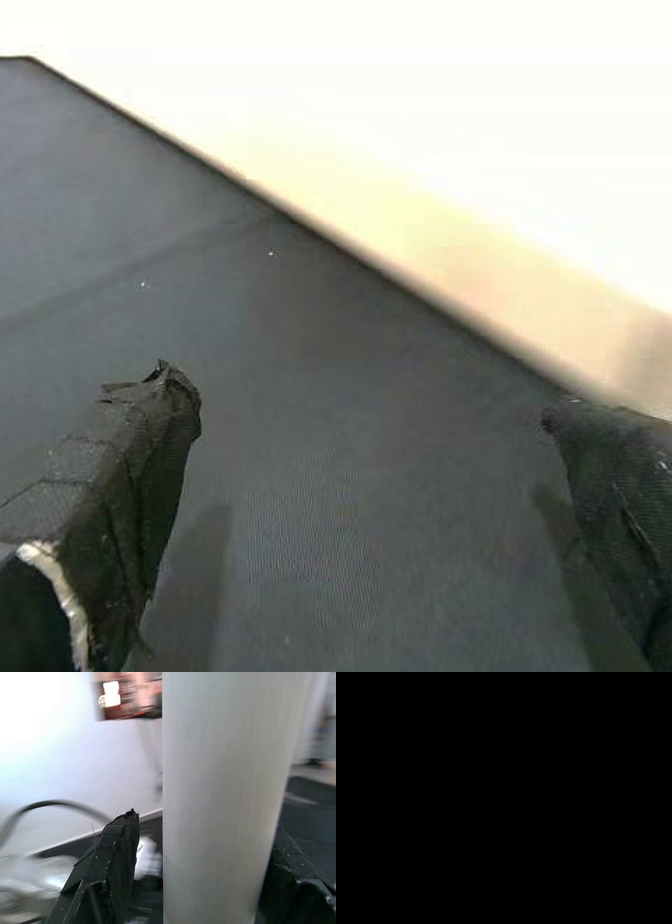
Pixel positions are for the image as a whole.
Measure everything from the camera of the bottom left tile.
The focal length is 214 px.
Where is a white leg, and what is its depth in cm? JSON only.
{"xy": [225, 798], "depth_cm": 5.4}
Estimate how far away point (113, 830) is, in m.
0.08
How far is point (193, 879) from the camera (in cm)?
6.5
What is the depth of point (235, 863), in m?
0.06
